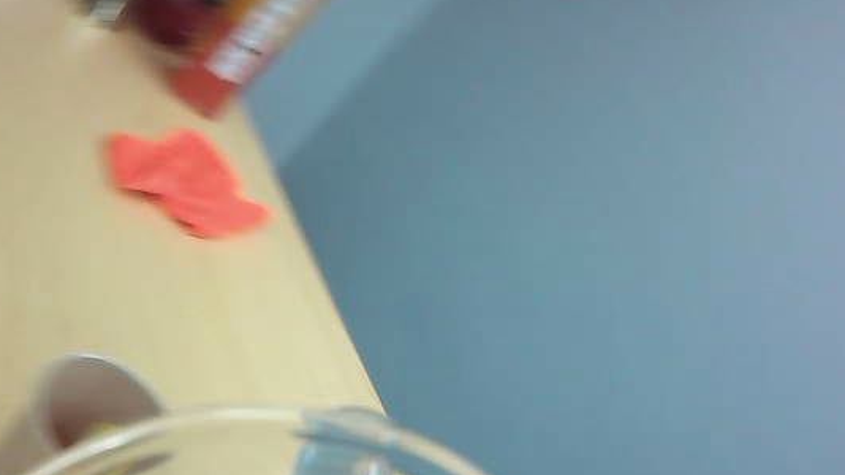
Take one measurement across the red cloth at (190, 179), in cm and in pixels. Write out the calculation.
Physical size ≈ 16.2 cm
Endpoints: (120, 134), (260, 224)
Size in pixels = √((260 - 120)² + (224 - 134)²) = 166 px
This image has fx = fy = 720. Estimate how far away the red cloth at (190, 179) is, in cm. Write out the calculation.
Distance from the camera = focal length · physical size / size in pixels = 720 · 16.2 / 166 = 70.3 cm
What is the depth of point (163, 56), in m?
0.900
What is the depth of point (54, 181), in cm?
59.1
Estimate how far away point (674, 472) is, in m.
1.478
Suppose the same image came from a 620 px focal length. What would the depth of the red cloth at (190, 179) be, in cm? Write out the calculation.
Distance from the camera = focal length · physical size / size in pixels = 620 · 16.2 / 166 = 60.5 cm
